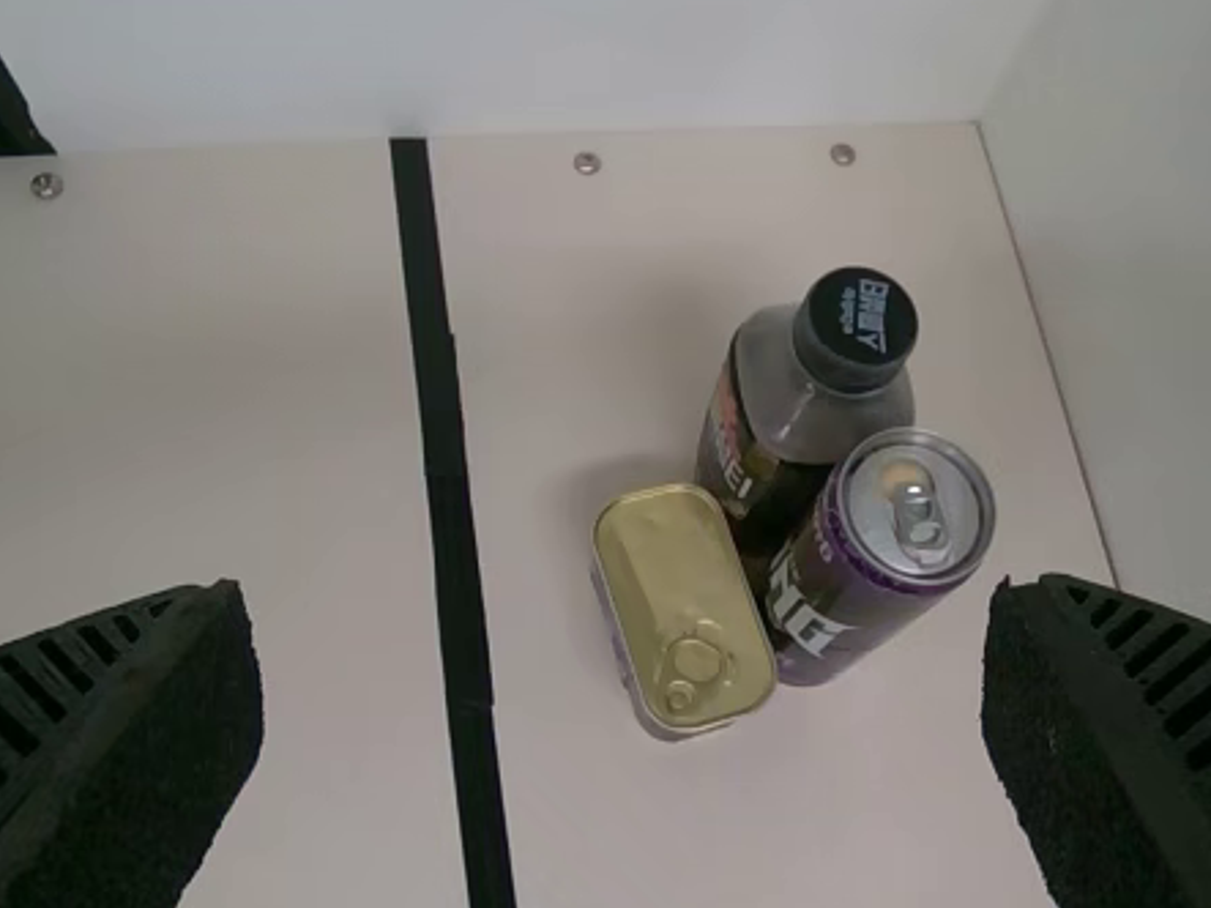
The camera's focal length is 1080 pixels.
The scene depth at the bottle at (815, 378) is 366 mm.
Measured point to point, the can at (895, 534) and the bottle at (815, 378) are 61 mm apart.
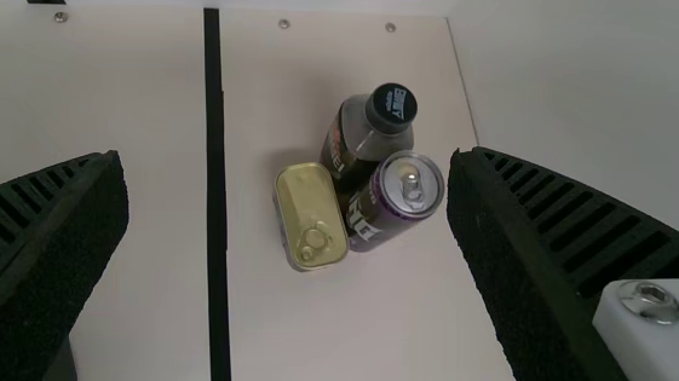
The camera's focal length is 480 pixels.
The scene depth at the bottle at (370, 127) is 397 mm.
Measured point to point, the can at (402, 192) and the bottle at (370, 127) are 61 mm apart.
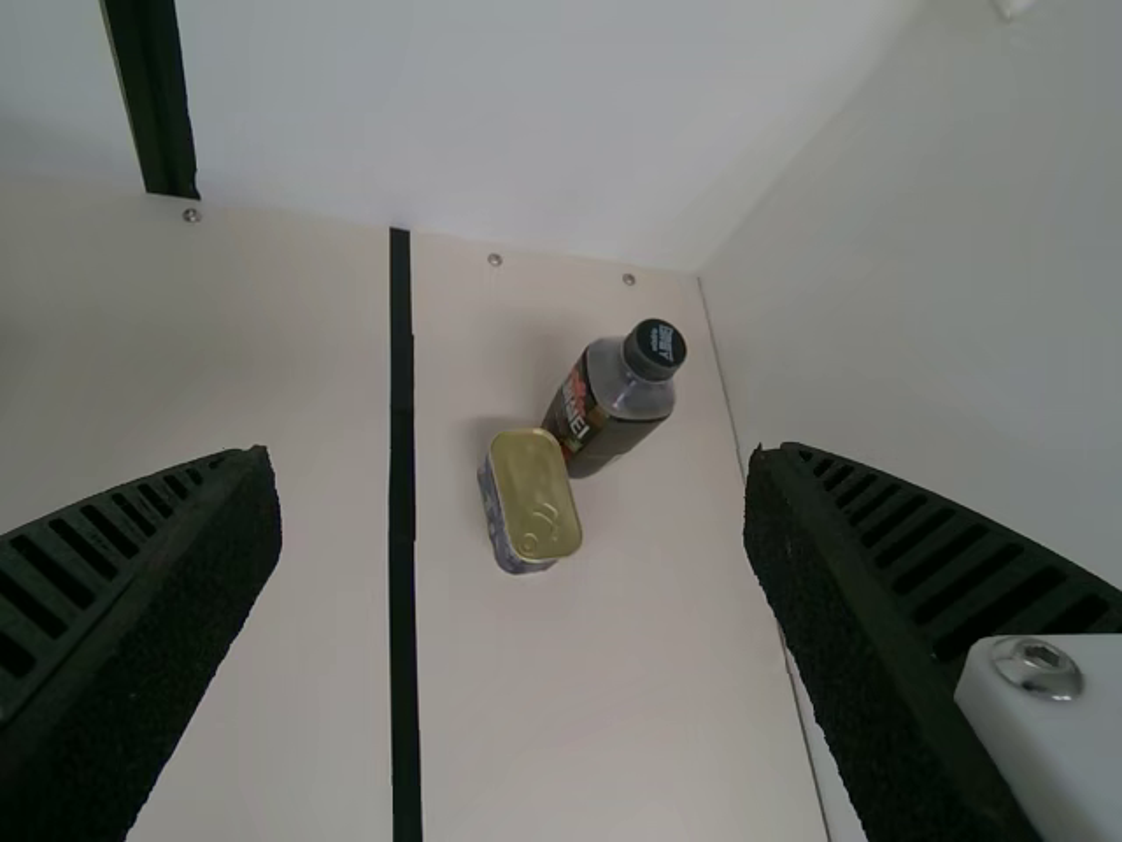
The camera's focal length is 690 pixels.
The scene depth at the gold-lidded tin is 503 mm.
Measured point to point, the gold-lidded tin at (523, 478) and the bottle at (614, 399) are 93 mm apart.
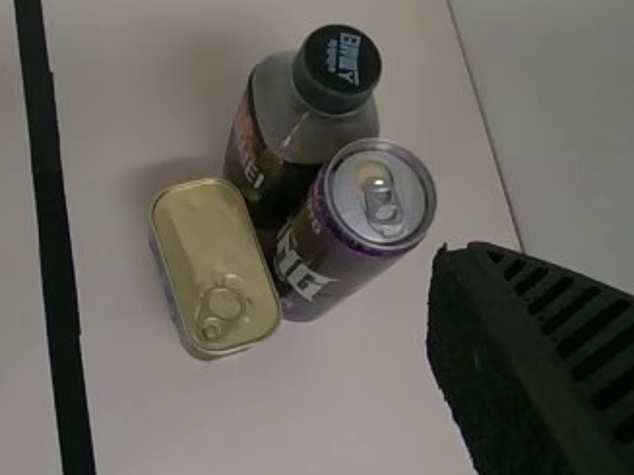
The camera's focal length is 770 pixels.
The scene depth at the bottle at (309, 103) is 365 mm.
Measured point to point, the bottle at (309, 103) and the can at (365, 214) are 61 mm apart.
